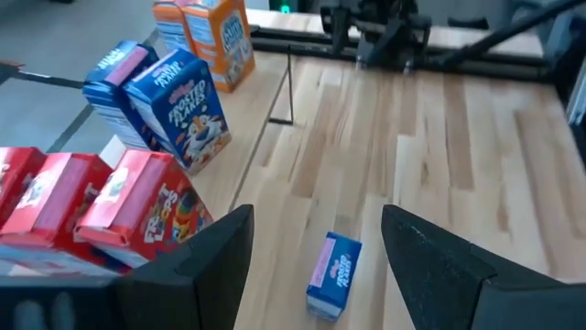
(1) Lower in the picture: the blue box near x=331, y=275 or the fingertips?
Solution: the blue box near x=331, y=275
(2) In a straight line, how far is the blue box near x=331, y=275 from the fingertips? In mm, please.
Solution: approximately 225 millimeters
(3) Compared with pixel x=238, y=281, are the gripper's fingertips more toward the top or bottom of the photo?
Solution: top
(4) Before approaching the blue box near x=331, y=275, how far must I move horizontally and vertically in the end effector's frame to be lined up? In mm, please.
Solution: 28 millimeters right / 158 millimeters down
